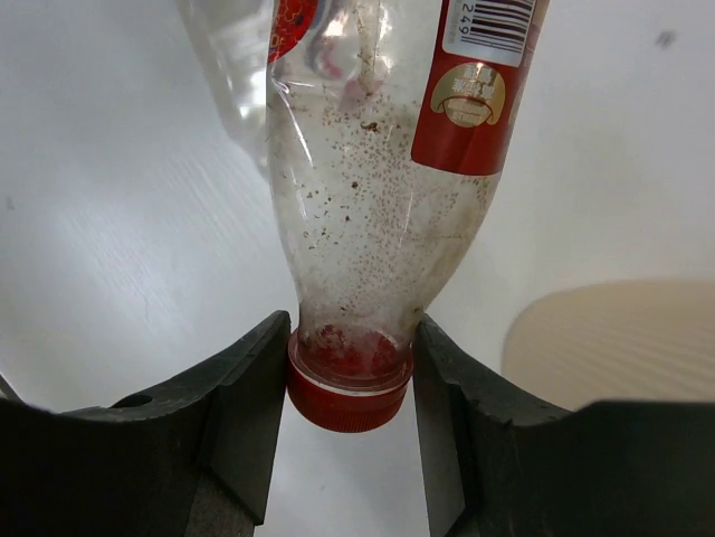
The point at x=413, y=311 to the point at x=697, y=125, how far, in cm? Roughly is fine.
35
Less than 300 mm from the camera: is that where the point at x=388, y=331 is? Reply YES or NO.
YES.
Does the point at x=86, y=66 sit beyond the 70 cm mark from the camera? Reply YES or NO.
NO.
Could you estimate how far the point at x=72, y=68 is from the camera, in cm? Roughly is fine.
32
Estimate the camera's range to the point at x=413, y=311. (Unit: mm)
132
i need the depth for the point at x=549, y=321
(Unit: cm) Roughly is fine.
34
